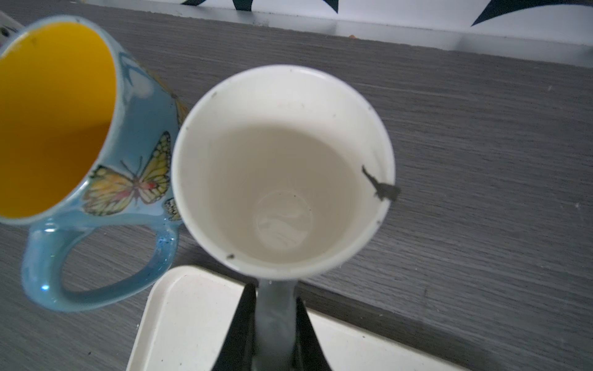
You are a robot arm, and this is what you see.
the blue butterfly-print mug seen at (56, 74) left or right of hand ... left
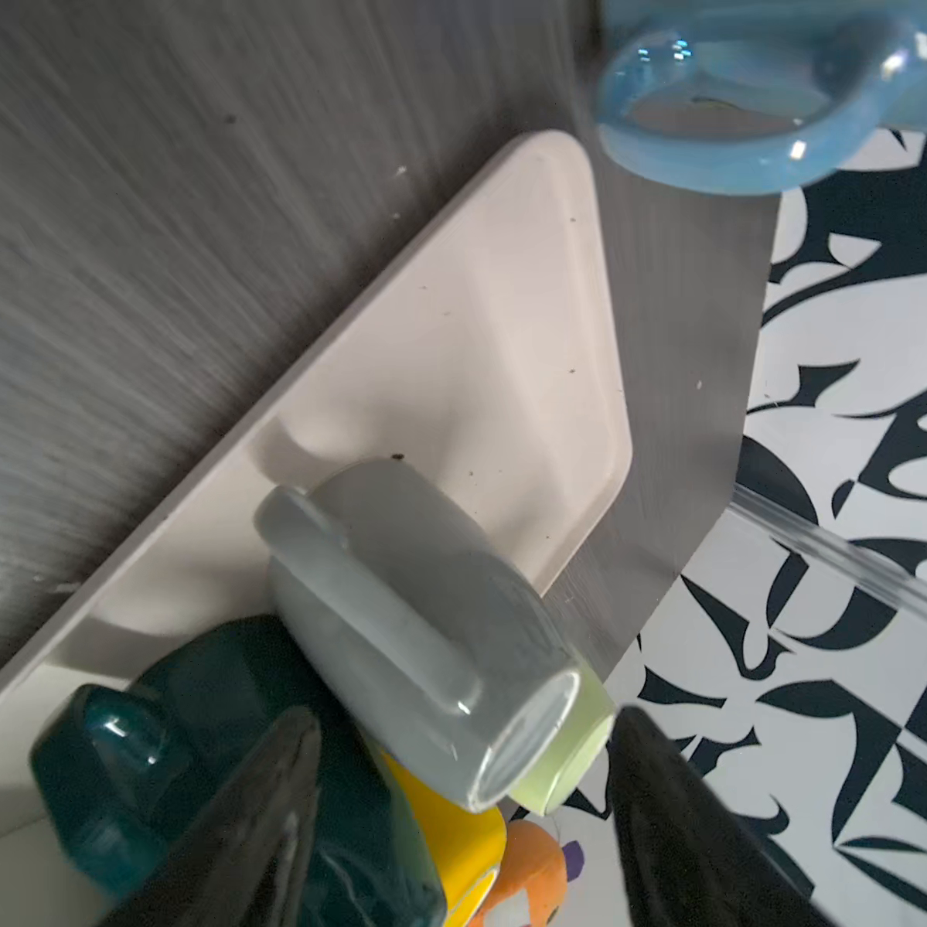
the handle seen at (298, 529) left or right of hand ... left
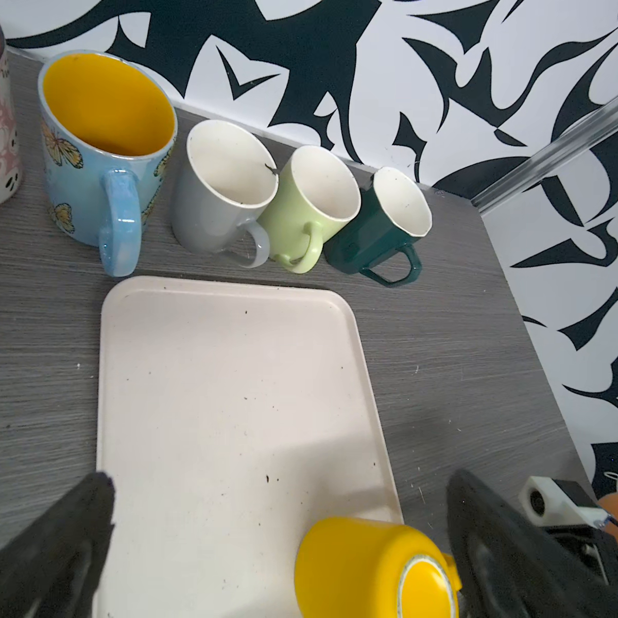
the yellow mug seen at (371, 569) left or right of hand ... right
